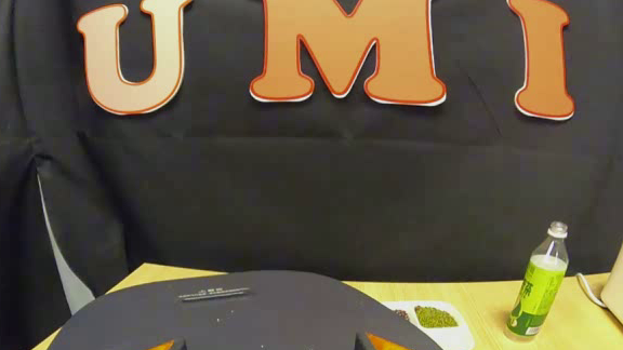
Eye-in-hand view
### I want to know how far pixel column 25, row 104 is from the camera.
about 0.691 m

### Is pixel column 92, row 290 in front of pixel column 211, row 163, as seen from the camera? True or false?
false

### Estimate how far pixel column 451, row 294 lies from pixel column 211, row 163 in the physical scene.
about 0.548 m

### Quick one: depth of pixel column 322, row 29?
about 0.565 m

